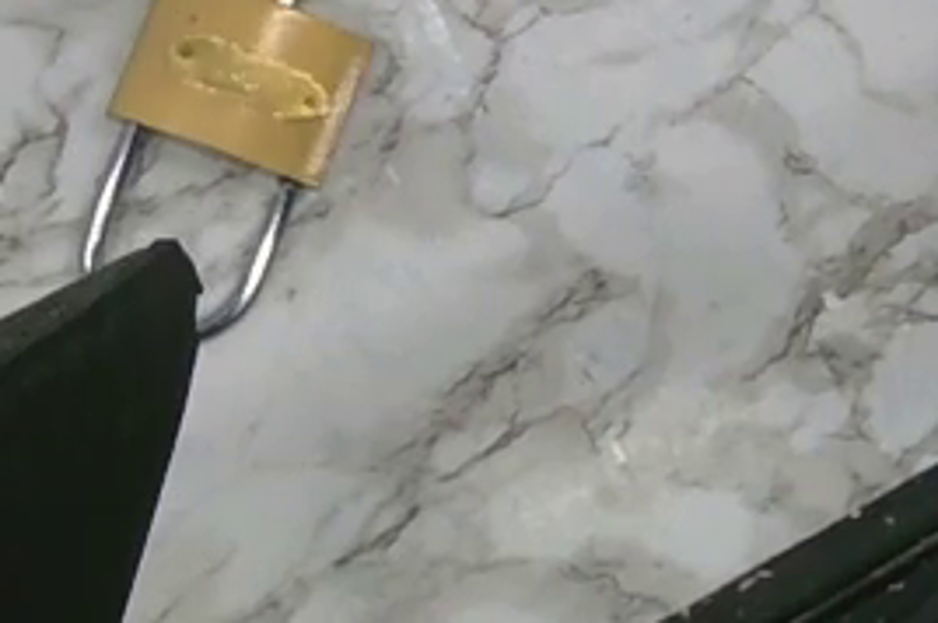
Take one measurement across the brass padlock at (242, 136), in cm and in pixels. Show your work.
Physical span ~ 6.4 cm
Opposite edges: (121, 85), (324, 171)
Span in pixels = sqrt((324 - 121)**2 + (171 - 85)**2) = 220 px
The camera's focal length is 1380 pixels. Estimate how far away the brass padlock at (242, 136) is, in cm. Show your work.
Distance = focal length * physical span / span in pixels = 1380 * 6.4 / 220 = 40.1 cm
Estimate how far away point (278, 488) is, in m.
0.42
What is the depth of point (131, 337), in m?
0.13
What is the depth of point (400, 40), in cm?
45.3
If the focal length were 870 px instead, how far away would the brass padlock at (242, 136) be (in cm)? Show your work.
Distance = focal length * physical span / span in pixels = 870 * 6.4 / 220 = 25.3 cm
